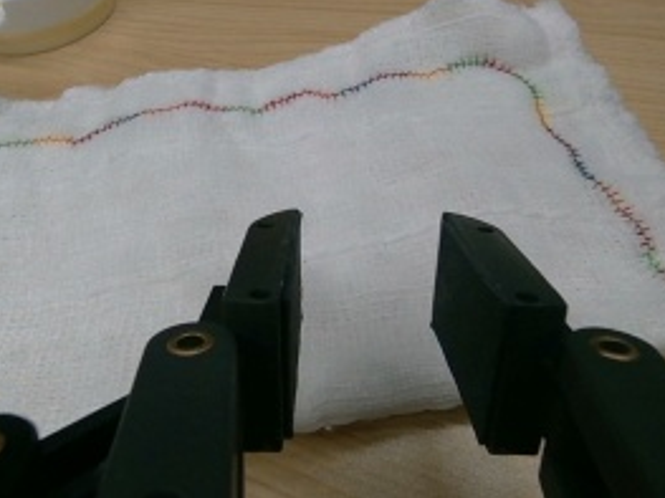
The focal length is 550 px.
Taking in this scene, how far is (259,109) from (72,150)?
0.062 metres

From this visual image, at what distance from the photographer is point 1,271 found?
5.74 inches

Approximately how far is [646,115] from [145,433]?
0.610 ft

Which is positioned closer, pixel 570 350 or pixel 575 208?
pixel 570 350

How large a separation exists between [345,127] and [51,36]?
0.482 ft

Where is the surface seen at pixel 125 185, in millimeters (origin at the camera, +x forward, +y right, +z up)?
(162, -62, 19)

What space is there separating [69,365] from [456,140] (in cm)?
12.2

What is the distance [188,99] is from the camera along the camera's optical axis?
188 mm

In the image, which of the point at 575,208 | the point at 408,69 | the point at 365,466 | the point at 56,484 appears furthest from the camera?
the point at 408,69

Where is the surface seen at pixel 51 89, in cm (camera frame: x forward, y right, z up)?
(21.8, -11.3, 6.4)

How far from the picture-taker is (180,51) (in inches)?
8.91

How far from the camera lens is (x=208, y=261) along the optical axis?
0.141 m

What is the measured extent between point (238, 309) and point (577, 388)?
0.042 metres

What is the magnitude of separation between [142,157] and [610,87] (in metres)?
0.151

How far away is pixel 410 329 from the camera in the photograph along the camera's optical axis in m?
0.127

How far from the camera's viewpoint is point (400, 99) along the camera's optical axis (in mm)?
181

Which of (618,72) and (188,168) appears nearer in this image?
(188,168)

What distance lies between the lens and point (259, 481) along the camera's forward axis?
0.119 metres

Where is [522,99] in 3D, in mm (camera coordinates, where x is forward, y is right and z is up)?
(176, 61, 48)

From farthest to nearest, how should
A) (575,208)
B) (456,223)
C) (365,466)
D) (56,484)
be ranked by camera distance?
(575,208), (365,466), (456,223), (56,484)

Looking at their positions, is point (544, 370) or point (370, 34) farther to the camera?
point (370, 34)

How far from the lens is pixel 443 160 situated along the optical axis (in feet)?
0.531

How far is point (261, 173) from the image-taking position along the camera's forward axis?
0.533 ft
